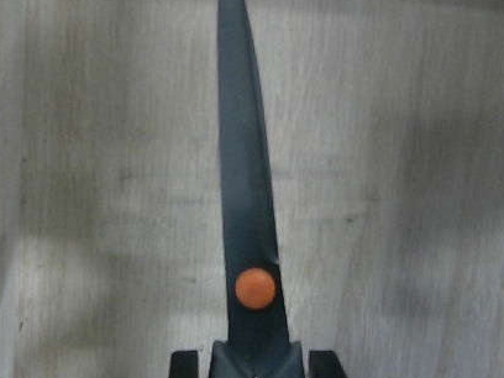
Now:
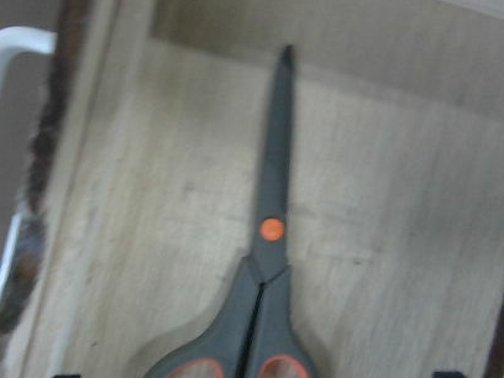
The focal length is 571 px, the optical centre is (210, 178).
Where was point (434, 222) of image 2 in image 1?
[431, 151]
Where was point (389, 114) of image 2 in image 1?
[357, 28]
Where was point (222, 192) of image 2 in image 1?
[170, 171]
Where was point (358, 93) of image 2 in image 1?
[315, 8]
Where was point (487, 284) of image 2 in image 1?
[501, 210]
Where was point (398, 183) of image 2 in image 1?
[382, 112]
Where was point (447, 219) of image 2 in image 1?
[446, 143]
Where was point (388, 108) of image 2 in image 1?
[354, 20]
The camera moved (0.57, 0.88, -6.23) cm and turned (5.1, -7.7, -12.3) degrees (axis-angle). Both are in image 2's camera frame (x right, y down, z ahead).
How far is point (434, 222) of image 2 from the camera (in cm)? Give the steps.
In image 1: (431, 151)
Lens distortion: small
Without the rotation = (431, 151) rotated by (-5.1, 7.7, 12.3) degrees = (520, 261)
Parallax in x = 520 - 434 = 86 px
Pixels from centre = 520 - 210 = 310 px
Depth = (focal length · move right - pixels from centre · move ahead) / parallax = (571 · 0.57 - 310 · (-6.23)) / 86 = (325.47 - (-1931.3)) / 86 = 2256.77 / 86 = 26.2 cm
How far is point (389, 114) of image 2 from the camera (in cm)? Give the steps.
In image 1: (357, 28)
Lens distortion: small
Without the rotation = (357, 28) rotated by (-5.1, 7.7, 12.3) degrees = (463, 119)
Parallax in x = 463 - 389 = 74 px
Pixels from centre = 463 - 210 = 253 px
Depth = (focal length · move right - pixels from centre · move ahead) / parallax = (571 · 0.57 - 253 · (-6.23)) / 74 = (325.47 - (-1576.19)) / 74 = 1901.66 / 74 = 25.7 cm
